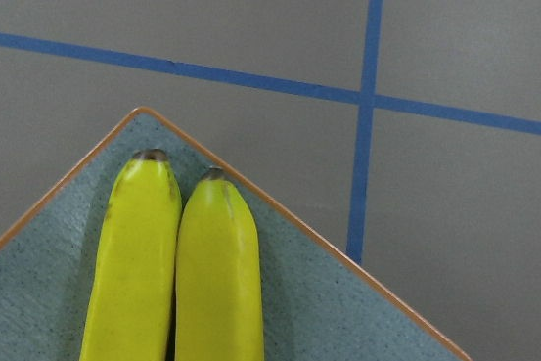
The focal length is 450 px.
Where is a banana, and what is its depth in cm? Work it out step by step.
Pixel: (127, 322)
Edges: (89, 305), (169, 320)
Size in pixels = sqrt((169 - 89)**2 + (320 - 305)**2) = 81 px
Actual size ~ 3.5 cm
Distance from the camera = focal length * actual size / size in pixels = 450 * 3.5 / 81 = 19.4 cm
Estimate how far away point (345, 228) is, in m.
0.290
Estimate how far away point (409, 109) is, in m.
0.314
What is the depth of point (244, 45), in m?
0.317
